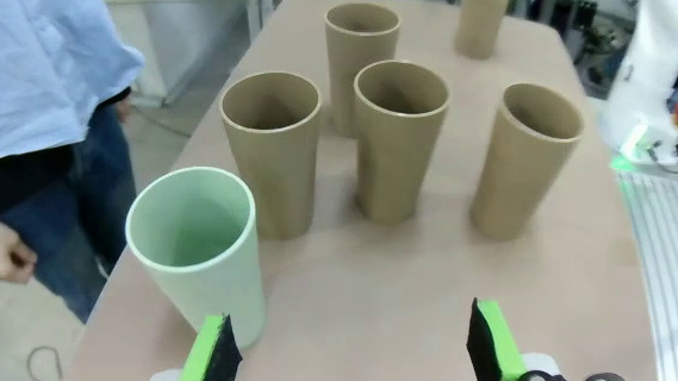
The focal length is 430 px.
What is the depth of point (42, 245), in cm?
60.3
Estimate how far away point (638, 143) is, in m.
0.699
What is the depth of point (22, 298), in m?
1.396
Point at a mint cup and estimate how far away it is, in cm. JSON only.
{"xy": [192, 223], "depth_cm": 32.3}
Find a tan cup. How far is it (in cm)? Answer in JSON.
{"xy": [536, 143], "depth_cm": 33.0}
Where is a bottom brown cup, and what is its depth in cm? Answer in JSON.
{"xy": [400, 98], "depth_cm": 42.2}
